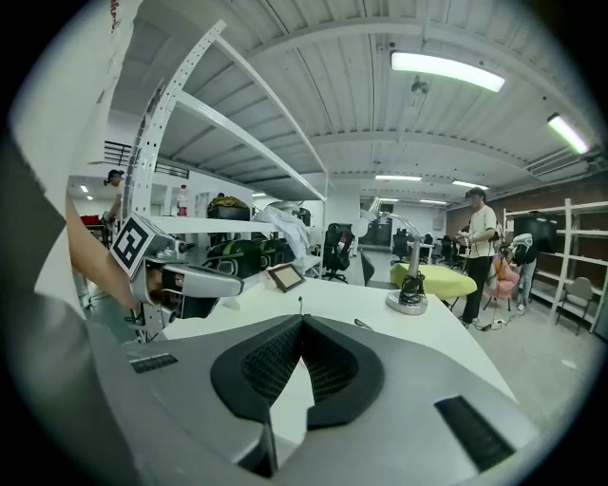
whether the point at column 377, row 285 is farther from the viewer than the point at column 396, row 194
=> No.
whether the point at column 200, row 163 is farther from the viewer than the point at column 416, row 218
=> No.
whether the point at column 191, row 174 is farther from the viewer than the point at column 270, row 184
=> Yes.
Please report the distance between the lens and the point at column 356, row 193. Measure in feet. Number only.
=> 15.0
